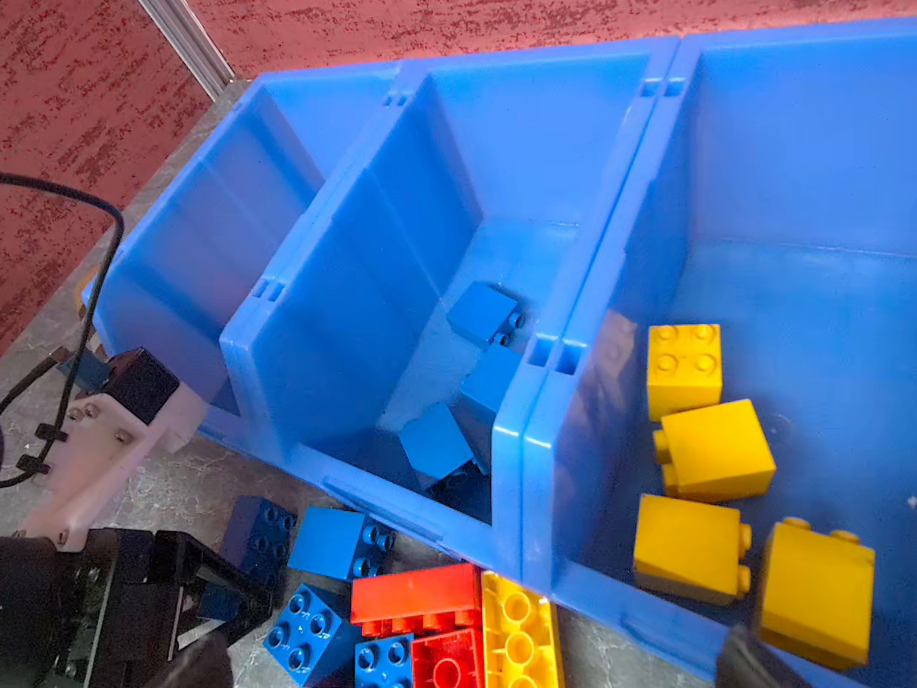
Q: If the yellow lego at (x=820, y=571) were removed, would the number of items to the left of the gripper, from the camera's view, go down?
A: No.
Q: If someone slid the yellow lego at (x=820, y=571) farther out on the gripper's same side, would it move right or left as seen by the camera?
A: Right.
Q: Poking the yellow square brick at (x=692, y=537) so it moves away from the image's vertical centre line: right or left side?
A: Left.
